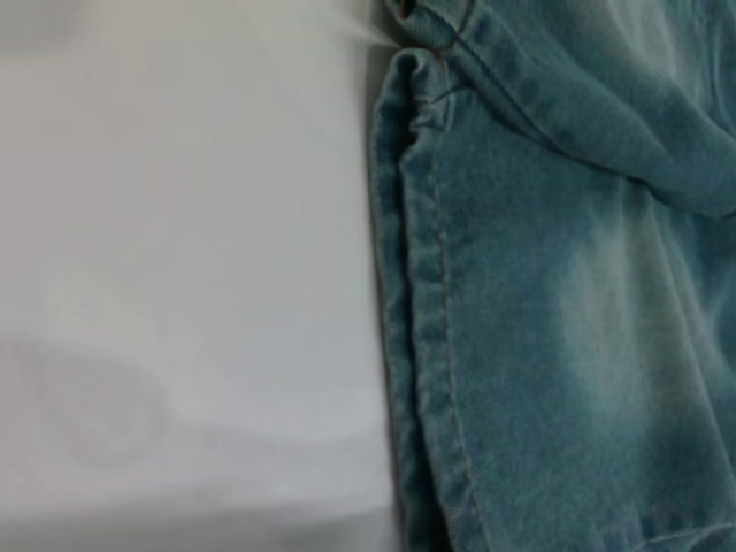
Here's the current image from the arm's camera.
The picture puts the point at <395, 102> at a depth of 0.203m.
Of the point at <176, 83> and the point at <638, 367>, the one farther from the camera is the point at <638, 367>.
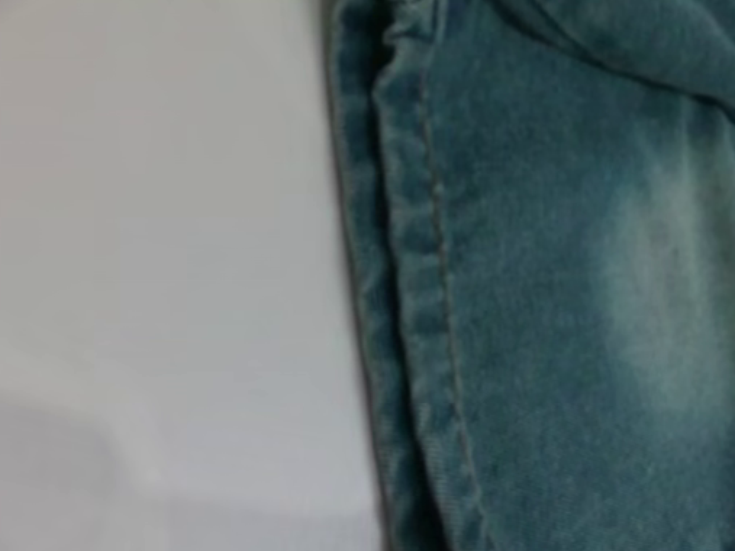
The picture puts the point at <431, 68> at a depth of 0.197m.
Of the point at <608, 192> and the point at <454, 534>, the one farther from the camera is the point at <608, 192>.
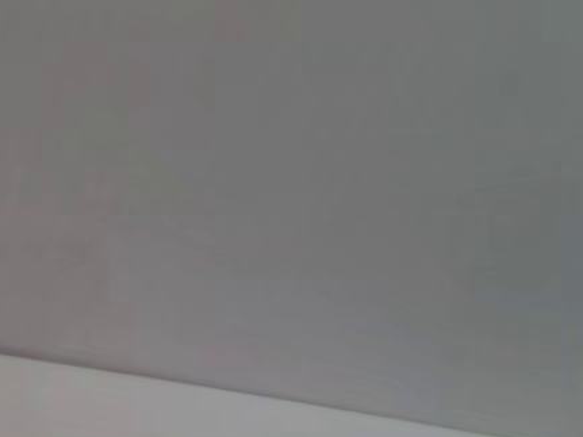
The picture puts the point at <378, 100> at a depth of 0.267m.
Of the point at <298, 375> and the point at <169, 12>, the one farther from the camera is the point at <298, 375>.
